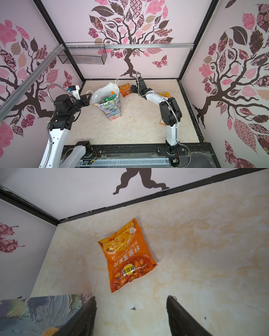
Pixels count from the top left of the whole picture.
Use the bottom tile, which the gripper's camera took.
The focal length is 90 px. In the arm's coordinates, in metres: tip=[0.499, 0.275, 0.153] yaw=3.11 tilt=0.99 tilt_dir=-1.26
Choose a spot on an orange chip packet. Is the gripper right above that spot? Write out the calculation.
Orange chip packet: at (126, 256)
Spot straight below the gripper: (158, 297)
Gap right in the image ≈ -0.069 m
Gap up in the image ≈ 0.094 m
Image right, in the arm's axes = (cos(yaw), sin(yaw)) = (cos(3.11), sin(3.11)) = (-1.000, 0.032)
Image up, in the arm's axes = (-sin(yaw), cos(yaw)) = (-0.032, -1.000)
Move = gap right * image right + gap up * image up = -0.069 * (-1.000, 0.032) + 0.094 * (-0.032, -1.000) = (0.066, -0.096) m
New position = tip + move = (0.499, 0.275) + (0.066, -0.096) = (0.565, 0.179) m
Length of the move = sqrt(0.066^2 + (-0.096)^2) = 0.116 m
Lined up (within 0.02 m)? 0.116 >= 0.02, so no
